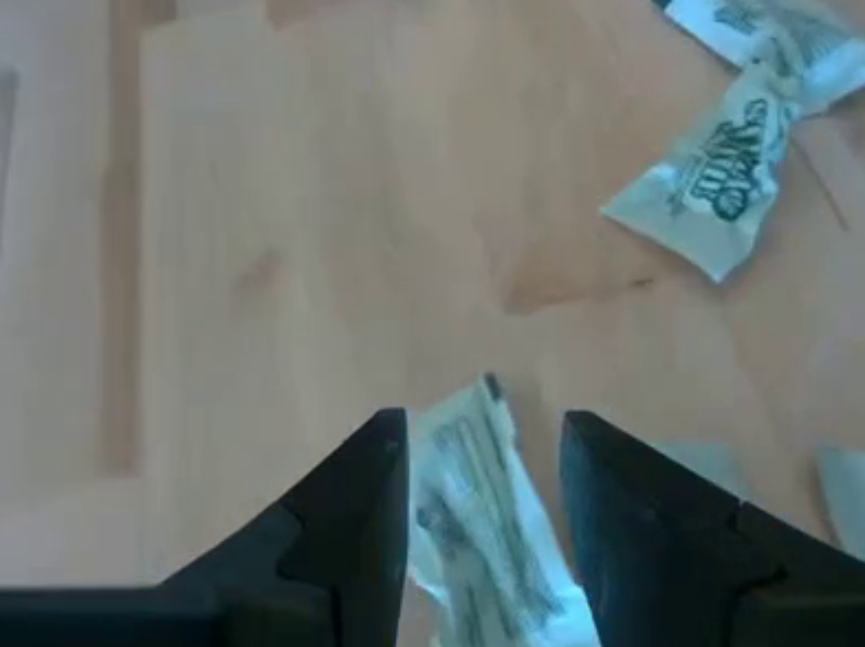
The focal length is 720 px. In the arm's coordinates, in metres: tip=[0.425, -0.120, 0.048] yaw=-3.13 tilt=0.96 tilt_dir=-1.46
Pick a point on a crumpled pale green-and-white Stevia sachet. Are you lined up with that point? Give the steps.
Crumpled pale green-and-white Stevia sachet: at (487, 555)
Spot straight below the gripper: (501, 510)
Gap right in the image ~ -0.003 m
Gap up in the image ~ -0.008 m
Image right, in the arm's axes = (cos(yaw), sin(yaw)) = (cos(-3.13), sin(-3.13)) = (-1.000, -0.012)
Image up, in the arm's axes = (-sin(yaw), cos(yaw)) = (0.012, -1.000)
Move = gap right * image right + gap up * image up = -0.003 * (-1.000, -0.012) + (-0.008) * (0.012, -1.000) = (0.003, 0.008) m
Goal = tip + move = (0.425, -0.120) + (0.003, 0.008) = (0.428, -0.112) m
Distance to move = sqrt(0.003**2 + 0.008**2) = 0.009 m
Lined up (within 0.02 m)? 0.009 < 0.02, so yes
